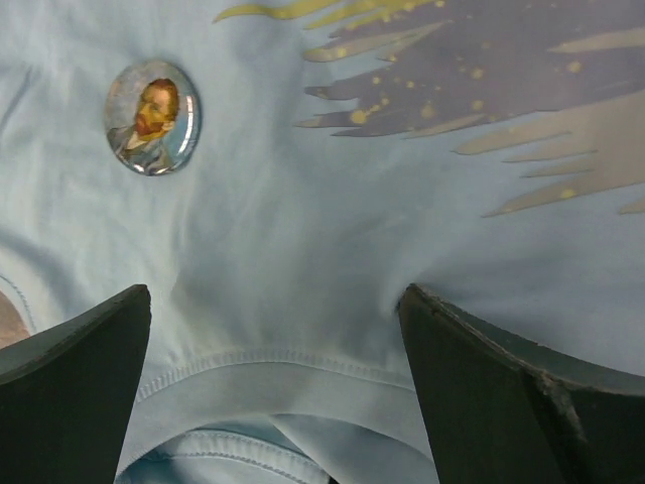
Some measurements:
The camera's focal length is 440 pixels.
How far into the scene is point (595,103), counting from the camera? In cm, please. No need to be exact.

14 cm.

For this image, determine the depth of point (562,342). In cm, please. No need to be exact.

15 cm.

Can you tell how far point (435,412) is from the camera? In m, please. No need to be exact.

0.12 m.

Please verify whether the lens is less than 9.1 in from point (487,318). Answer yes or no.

Yes.

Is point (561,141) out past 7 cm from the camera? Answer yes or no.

Yes.

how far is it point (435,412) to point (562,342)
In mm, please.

57 mm.

